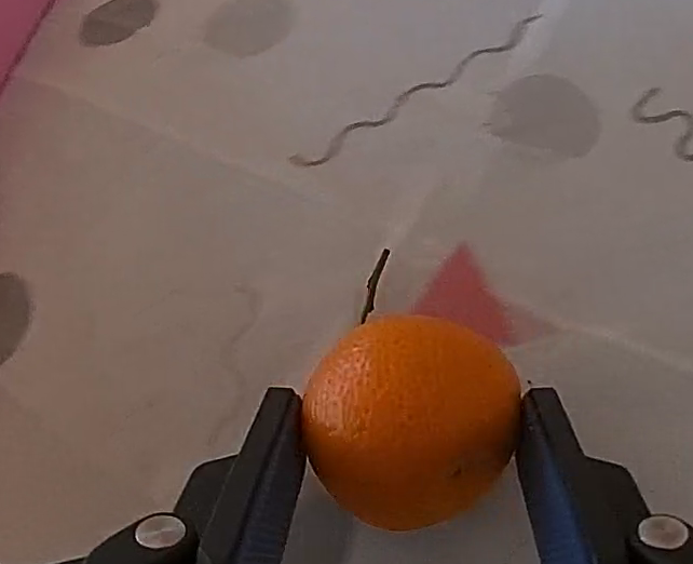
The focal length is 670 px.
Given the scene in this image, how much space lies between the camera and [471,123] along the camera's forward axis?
0.173 metres

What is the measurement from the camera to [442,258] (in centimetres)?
15.6

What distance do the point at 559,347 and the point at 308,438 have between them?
0.199ft

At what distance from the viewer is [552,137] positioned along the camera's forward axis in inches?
6.54

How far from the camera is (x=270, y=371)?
15.2cm

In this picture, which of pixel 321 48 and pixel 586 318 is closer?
pixel 586 318

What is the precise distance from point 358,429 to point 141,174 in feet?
0.371

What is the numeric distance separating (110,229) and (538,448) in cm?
13.1

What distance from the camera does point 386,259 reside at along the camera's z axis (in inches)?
6.27

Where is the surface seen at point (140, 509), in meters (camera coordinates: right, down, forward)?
(-0.048, 0.052, 0.142)

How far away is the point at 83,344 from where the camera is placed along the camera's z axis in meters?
0.164

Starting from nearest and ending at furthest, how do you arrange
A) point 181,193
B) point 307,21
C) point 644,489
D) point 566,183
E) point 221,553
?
1. point 221,553
2. point 644,489
3. point 566,183
4. point 181,193
5. point 307,21

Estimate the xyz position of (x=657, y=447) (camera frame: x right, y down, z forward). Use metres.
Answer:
(0.064, 0.036, 0.126)

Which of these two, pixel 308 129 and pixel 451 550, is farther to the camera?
pixel 308 129

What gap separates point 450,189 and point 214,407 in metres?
0.079

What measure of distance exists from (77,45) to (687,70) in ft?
0.683

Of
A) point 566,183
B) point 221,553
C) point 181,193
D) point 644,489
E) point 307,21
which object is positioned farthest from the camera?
point 307,21

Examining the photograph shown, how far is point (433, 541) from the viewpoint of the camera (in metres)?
0.127

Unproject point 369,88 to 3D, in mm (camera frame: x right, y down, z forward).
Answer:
(6, -55, 185)

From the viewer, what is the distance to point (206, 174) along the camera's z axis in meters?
0.181

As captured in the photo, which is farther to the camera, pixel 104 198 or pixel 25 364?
pixel 104 198

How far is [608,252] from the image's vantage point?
0.487 feet

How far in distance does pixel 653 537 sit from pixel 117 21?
232 millimetres
